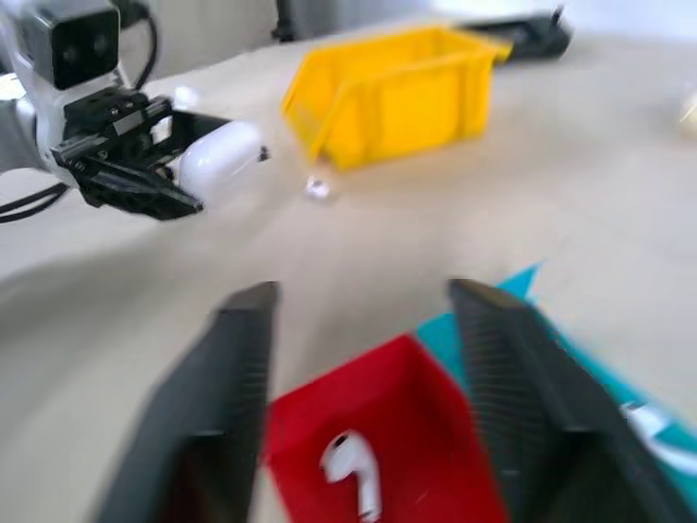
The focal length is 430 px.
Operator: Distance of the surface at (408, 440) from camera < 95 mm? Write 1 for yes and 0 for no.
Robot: 0
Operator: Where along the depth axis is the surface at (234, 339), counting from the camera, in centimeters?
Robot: Somewhere near 7.1 cm.
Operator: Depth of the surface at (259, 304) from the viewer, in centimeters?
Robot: I'd estimate 8.2 cm.
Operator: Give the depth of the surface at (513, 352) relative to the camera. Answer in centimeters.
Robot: That's 6.9 cm.
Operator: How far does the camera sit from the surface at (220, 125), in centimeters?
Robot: Close to 26.9 cm.
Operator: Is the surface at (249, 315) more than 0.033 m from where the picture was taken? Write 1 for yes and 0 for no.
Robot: 1
